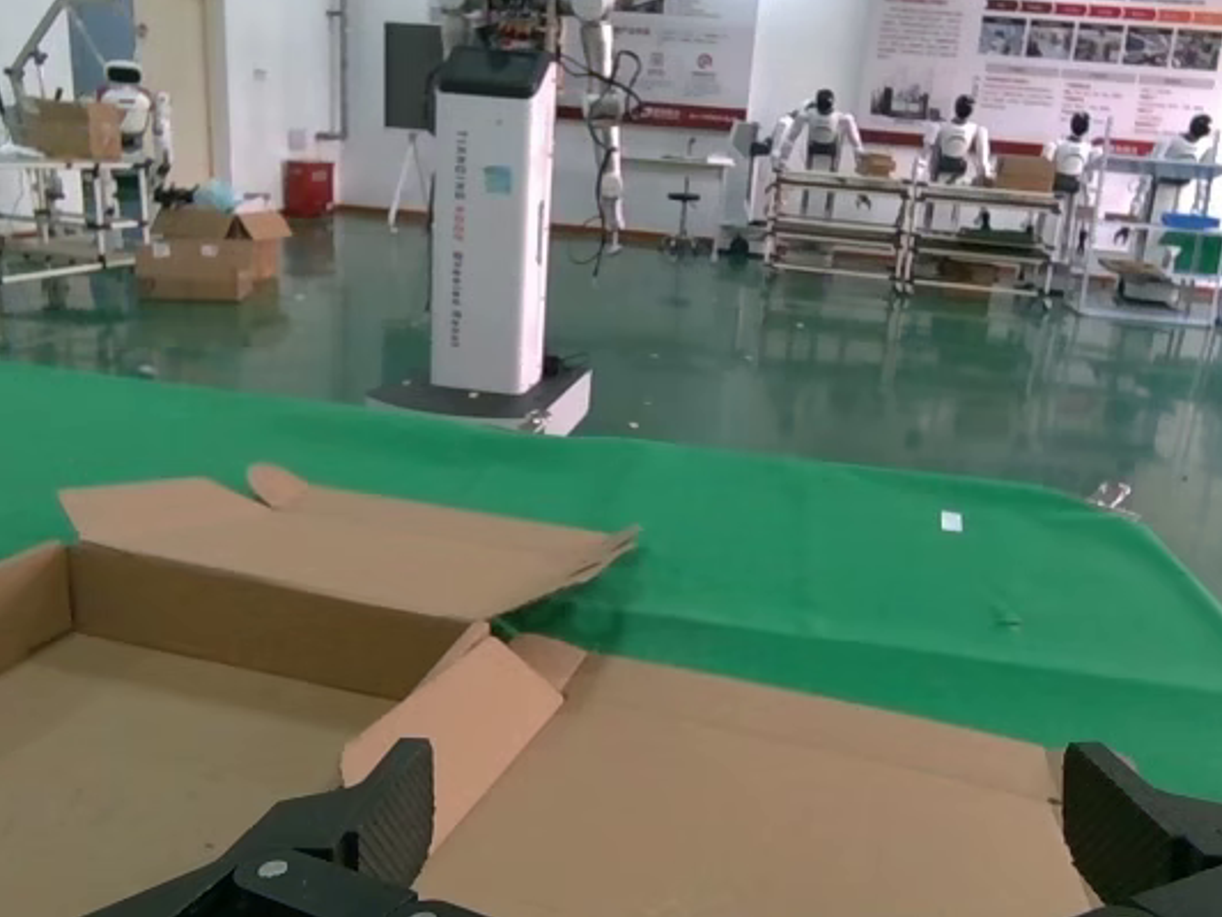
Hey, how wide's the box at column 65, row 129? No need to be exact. About 1 foot.
